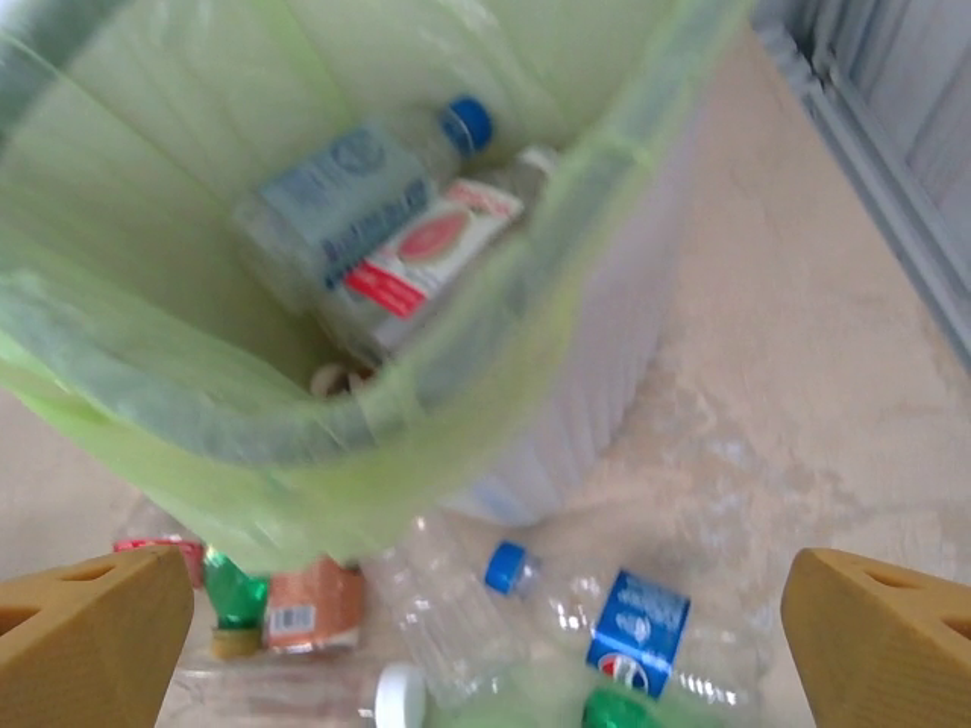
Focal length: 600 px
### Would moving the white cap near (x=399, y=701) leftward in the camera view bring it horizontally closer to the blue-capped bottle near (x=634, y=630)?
no

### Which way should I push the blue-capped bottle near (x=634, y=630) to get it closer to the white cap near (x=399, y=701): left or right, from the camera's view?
left

